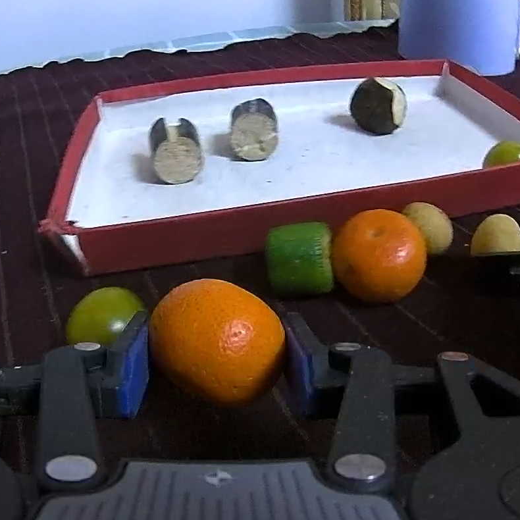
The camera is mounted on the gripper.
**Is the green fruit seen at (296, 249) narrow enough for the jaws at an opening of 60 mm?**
Yes.

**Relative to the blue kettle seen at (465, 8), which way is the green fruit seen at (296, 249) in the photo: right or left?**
Left.

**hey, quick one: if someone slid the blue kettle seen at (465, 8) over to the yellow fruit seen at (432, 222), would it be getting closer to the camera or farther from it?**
Closer.

